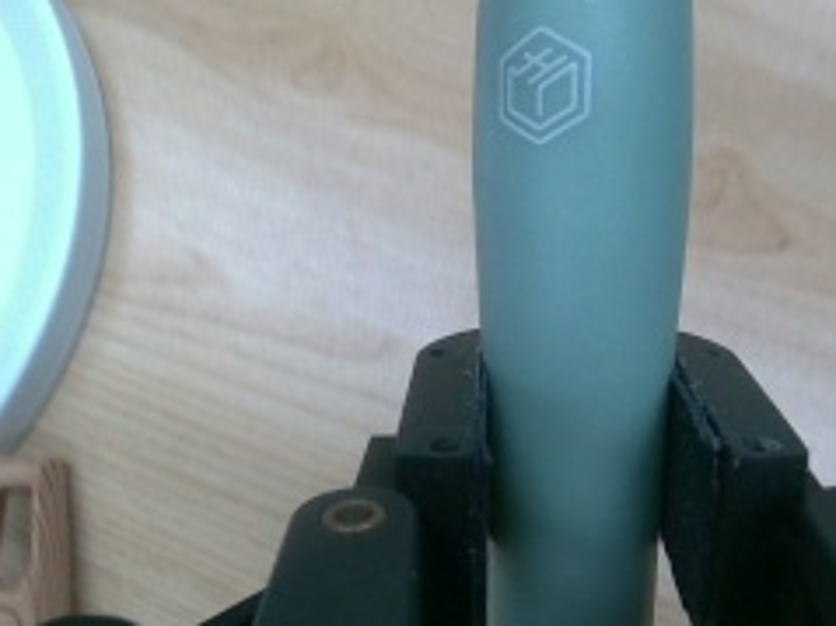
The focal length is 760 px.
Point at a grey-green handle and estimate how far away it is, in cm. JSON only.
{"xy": [582, 166], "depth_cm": 7.9}
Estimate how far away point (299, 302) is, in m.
0.18
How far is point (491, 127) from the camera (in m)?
0.08
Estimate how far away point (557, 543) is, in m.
0.09
